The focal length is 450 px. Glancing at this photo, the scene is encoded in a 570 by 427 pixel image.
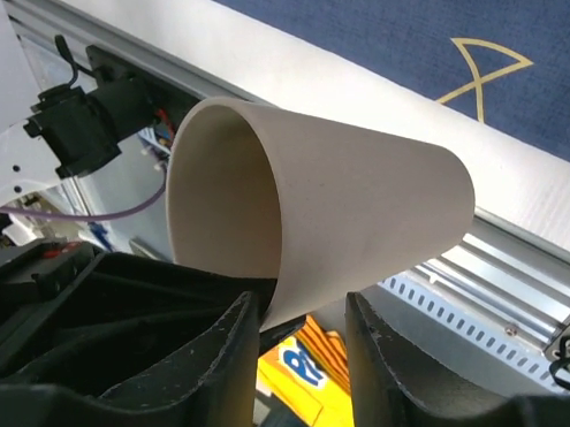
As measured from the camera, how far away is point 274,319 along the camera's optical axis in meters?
0.144

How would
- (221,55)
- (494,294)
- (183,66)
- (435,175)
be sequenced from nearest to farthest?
(435,175)
(494,294)
(221,55)
(183,66)

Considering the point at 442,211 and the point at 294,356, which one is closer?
the point at 442,211

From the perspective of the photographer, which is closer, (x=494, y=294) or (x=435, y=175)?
(x=435, y=175)

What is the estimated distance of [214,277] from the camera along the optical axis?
180 millimetres

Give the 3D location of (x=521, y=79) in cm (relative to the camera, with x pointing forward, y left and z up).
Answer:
(26.3, -14.1, 8.0)

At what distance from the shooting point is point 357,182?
15.5 centimetres

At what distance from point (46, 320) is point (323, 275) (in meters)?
0.081

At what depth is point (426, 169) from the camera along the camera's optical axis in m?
0.190

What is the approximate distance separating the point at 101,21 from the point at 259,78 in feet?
0.810

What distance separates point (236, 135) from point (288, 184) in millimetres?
60

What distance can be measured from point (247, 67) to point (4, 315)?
33.5 centimetres

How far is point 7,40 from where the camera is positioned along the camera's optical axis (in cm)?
71.7

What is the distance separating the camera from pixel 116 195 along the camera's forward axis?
0.859 m

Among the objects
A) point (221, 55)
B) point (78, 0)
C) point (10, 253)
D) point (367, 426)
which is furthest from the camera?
point (78, 0)

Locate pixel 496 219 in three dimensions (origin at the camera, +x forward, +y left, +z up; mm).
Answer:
(335, -163, -4)

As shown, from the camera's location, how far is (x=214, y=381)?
75 millimetres

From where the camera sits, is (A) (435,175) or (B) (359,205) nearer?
(B) (359,205)

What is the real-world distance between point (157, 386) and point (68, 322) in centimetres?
7.3

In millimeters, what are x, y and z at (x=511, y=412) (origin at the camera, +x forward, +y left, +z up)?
(32, -17, -15)

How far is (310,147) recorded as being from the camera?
14.7 cm

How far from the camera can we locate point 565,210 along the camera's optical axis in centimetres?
29.2

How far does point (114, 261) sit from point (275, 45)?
0.270m
